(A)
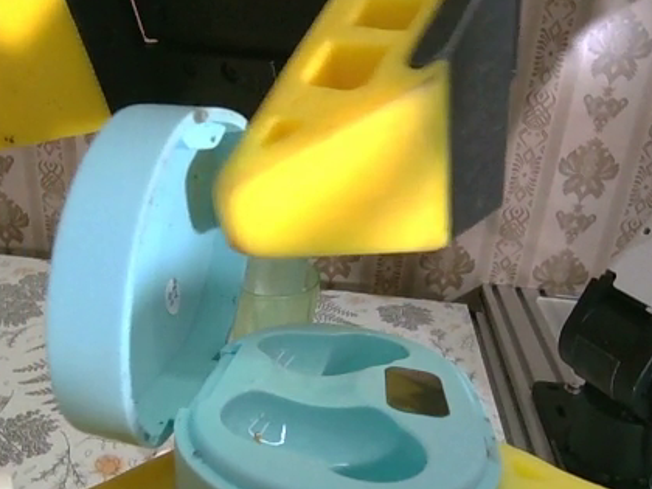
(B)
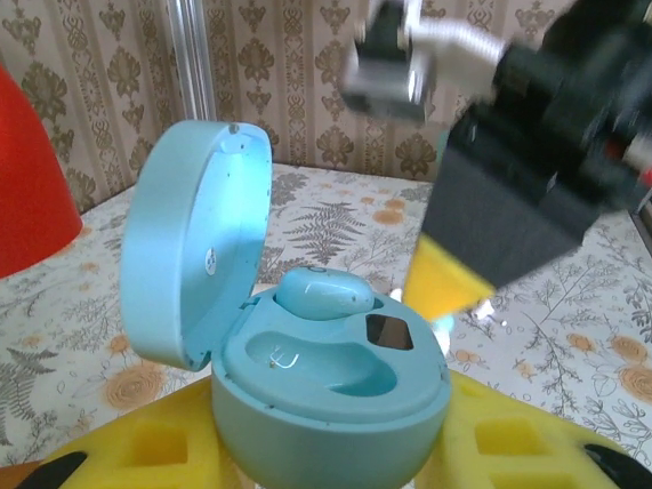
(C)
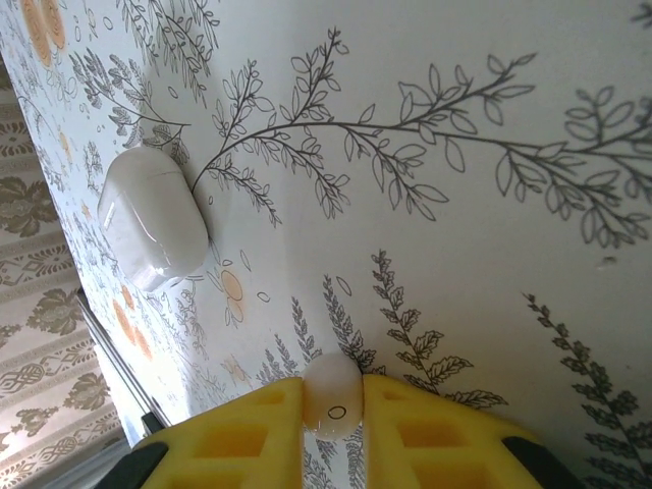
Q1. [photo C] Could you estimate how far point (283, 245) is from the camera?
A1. ~10.2 cm.

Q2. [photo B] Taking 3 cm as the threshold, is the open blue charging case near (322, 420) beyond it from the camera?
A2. Yes.

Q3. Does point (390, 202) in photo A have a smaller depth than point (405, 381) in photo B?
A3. No.

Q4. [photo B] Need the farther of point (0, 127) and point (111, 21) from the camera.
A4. Point (111, 21).

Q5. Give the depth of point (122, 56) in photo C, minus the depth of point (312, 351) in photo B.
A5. 6.5 cm.

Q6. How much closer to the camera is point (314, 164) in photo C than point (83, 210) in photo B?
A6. 54.6 cm.

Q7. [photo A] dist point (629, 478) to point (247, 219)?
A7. ~44.5 cm.

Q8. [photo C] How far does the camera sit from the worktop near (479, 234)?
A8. ~6.1 cm.

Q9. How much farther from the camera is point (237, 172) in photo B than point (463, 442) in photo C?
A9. 2.2 cm.

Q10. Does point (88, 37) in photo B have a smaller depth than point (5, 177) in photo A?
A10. Yes.

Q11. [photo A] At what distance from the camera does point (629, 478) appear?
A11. ~42.9 cm.

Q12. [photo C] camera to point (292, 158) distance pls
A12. ~8.8 cm.

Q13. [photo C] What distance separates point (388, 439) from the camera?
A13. ~6.3 cm.

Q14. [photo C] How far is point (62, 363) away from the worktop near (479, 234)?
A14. ~60.3 cm.

